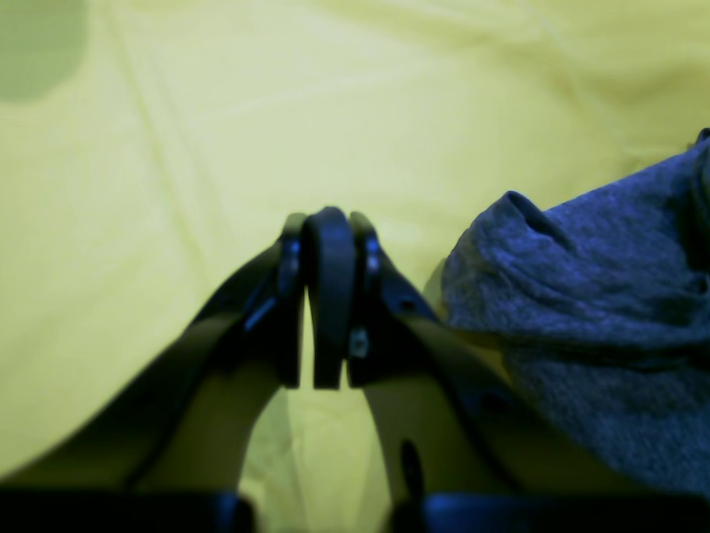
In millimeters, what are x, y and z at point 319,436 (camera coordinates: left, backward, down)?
(19, -201, 86)

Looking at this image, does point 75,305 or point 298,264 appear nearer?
point 298,264

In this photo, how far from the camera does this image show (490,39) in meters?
0.28

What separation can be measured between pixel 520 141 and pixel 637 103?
0.297 feet

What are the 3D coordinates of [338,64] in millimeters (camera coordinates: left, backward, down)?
(12, -264, -133)

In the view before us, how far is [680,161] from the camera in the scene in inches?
8.50

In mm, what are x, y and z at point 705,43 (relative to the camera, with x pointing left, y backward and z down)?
(-250, -301, -160)

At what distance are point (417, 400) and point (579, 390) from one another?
15.1 cm

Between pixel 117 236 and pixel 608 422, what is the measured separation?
26.6 cm

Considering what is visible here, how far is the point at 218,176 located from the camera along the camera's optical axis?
9.24 inches

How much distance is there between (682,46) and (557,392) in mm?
277

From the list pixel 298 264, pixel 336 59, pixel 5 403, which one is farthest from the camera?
pixel 336 59

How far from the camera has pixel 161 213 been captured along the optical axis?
22.5 cm

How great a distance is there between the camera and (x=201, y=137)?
24.0cm

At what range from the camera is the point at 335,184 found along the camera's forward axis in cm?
24.1

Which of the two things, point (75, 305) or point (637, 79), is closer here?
point (75, 305)

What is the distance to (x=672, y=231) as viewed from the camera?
0.677ft

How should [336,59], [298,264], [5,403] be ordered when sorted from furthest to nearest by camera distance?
[336,59] → [5,403] → [298,264]

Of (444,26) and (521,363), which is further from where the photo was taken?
(444,26)

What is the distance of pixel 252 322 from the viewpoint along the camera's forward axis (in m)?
0.08

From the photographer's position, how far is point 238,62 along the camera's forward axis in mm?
257

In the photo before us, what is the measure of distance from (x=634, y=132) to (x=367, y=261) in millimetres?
266

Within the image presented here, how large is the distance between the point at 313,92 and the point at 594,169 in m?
0.18
